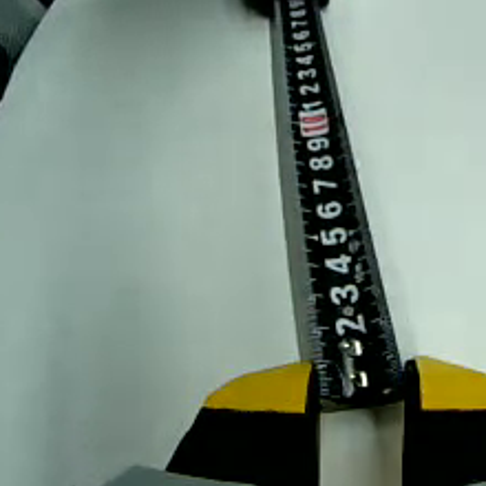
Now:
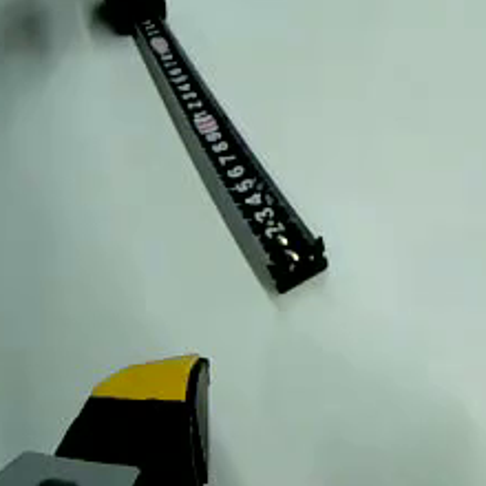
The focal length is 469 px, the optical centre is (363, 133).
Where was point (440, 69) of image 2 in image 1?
out of view
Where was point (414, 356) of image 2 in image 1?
out of view
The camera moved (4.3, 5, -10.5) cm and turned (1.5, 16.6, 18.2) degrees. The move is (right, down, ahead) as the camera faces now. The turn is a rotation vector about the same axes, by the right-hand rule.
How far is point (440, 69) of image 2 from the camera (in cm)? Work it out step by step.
Match in image 1: out of view, so can't triangulate
Estimated depth ~ 27.8 cm
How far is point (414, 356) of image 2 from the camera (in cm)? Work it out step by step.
Match in image 1: out of view, so can't triangulate
Estimated depth ~ 16.7 cm
